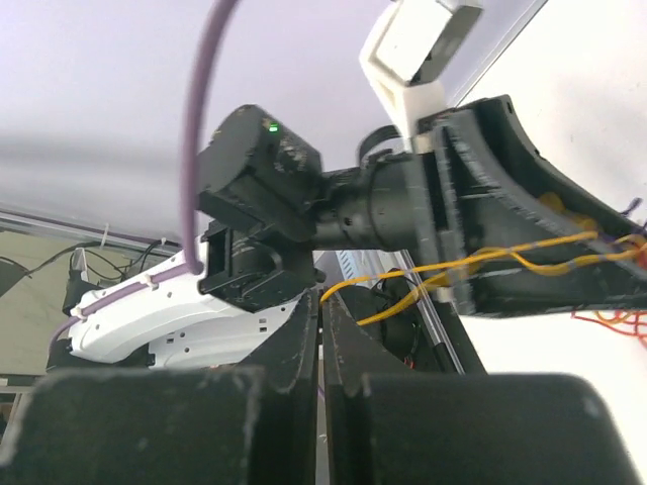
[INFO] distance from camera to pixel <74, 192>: 61.3 centimeters
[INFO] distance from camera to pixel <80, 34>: 45.3 centimeters
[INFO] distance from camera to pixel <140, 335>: 35.4 centimeters
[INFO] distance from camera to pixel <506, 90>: 49.2 centimeters
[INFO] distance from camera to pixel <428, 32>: 18.5 centimeters
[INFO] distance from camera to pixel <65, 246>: 67.0 centimeters
